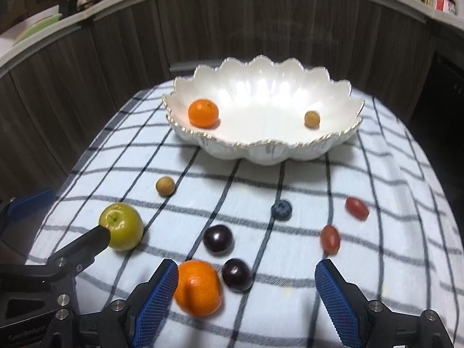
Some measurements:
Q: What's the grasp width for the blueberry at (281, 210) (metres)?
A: 0.021 metres
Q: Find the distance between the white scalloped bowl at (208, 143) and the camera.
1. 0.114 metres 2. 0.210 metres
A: 2
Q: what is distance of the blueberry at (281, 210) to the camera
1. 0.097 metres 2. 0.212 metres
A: 2
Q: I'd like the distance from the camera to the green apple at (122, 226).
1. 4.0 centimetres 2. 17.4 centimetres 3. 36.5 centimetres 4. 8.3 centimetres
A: 2
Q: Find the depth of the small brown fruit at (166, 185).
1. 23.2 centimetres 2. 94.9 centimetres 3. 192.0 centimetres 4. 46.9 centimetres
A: 1
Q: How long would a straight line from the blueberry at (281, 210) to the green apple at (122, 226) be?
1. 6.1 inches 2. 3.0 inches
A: 1
